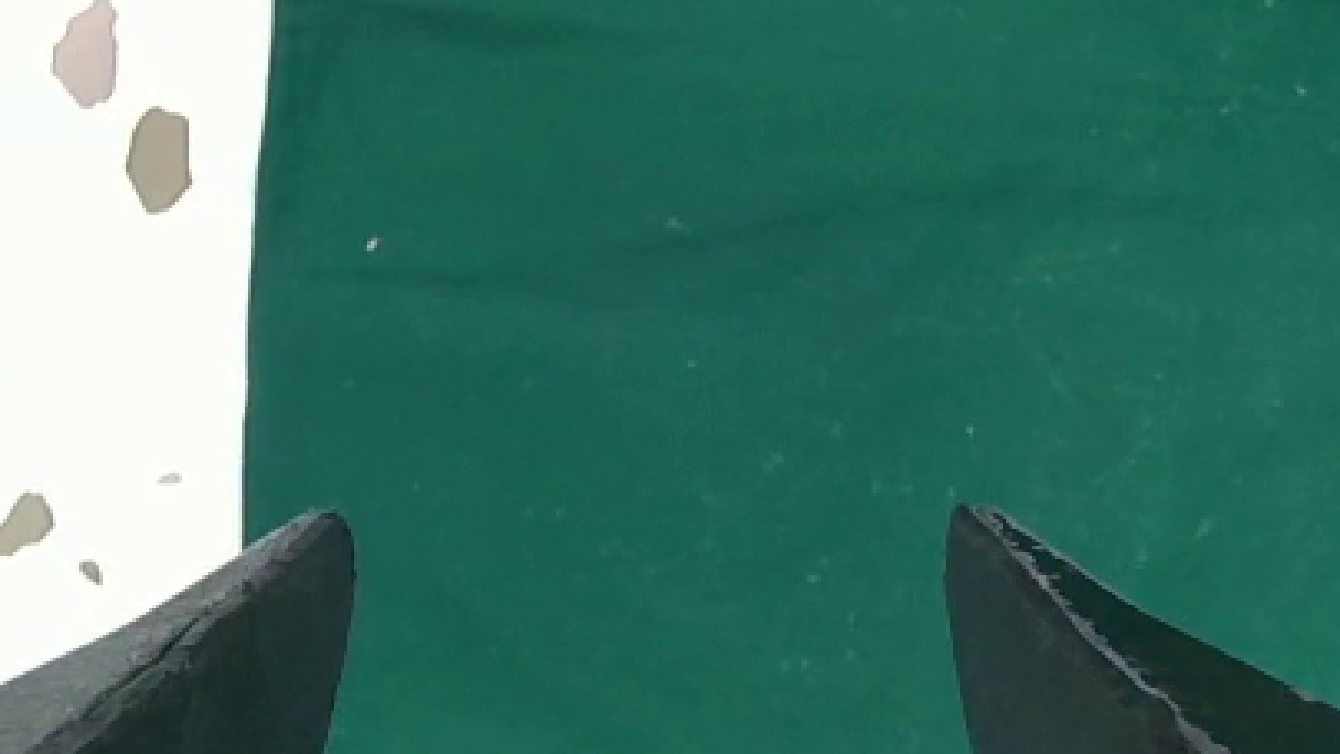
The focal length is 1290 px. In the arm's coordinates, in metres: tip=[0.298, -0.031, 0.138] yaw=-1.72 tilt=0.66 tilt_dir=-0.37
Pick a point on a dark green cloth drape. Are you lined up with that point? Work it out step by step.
Dark green cloth drape: pixel (802, 143)
Going straight down, the gripper lands at: (571, 310)
Error right in the image ≈ 0.048 m
Error up in the image ≈ 0.035 m
Image right, in the arm's axes = (cos(yaw), sin(yaw)) = (cos(-1.72), sin(-1.72)) = (-0.149, -0.989)
Image up, in the arm's axes = (-sin(yaw), cos(yaw)) = (0.989, -0.149)
Move = error right * image right + error up * image up = 0.048 * (-0.149, -0.989) + 0.035 * (0.989, -0.149) = (0.027, -0.053) m
Goal = tip + move = (0.298, -0.031) + (0.027, -0.053) = (0.325, -0.084) m
Length of the move = sqrt(0.027^2 + (-0.053)^2) = 0.059 m
Lined up (within 0.02 m)? 0.059 >= 0.02, so no
